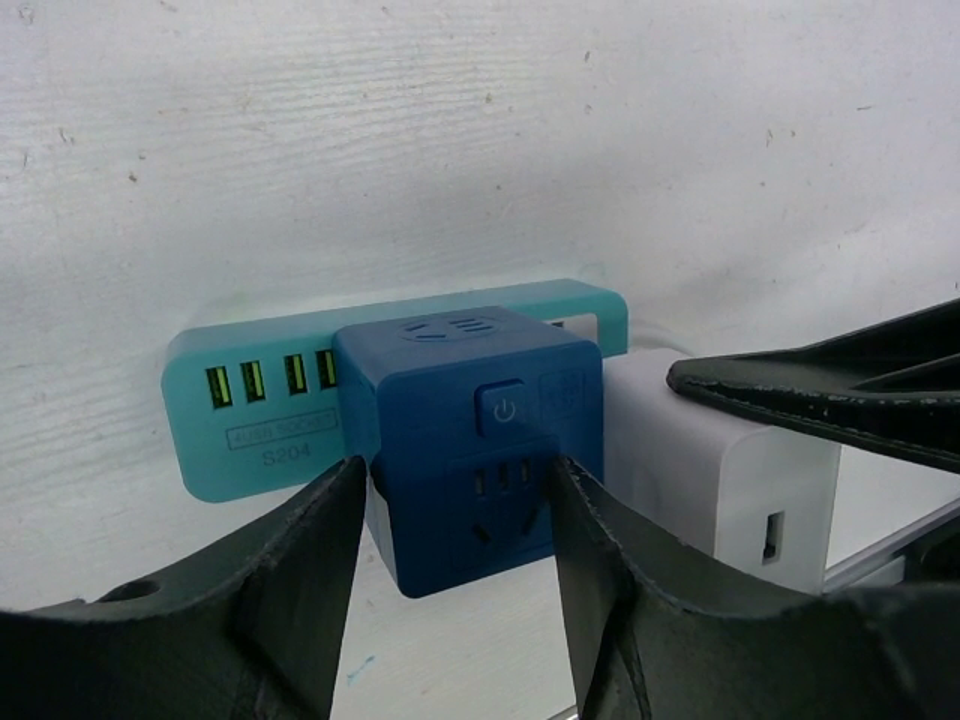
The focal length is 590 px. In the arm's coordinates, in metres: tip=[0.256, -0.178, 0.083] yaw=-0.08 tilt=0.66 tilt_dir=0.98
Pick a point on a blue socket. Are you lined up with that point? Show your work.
Blue socket: pixel (473, 435)
Spot straight below the gripper: (457, 461)
Gap right in the picture ≈ 0.000 m
Gap up in the picture ≈ 0.010 m
Picture right, in the arm's axes = (cos(yaw), sin(yaw)) = (cos(-0.08), sin(-0.08)) = (0.997, -0.080)
Picture up, in the arm's axes = (-sin(yaw), cos(yaw)) = (0.080, 0.997)
Move = gap right × picture right + gap up × picture up = 0.000 × (0.997, -0.080) + 0.010 × (0.080, 0.997) = (0.001, 0.010) m
New position = tip + move = (0.256, -0.178) + (0.001, 0.010) = (0.257, -0.168) m
Length of the move = √(0.001² + 0.010²) = 0.010 m
Lined up (within 0.02 m)? 0.010 < 0.02, so yes
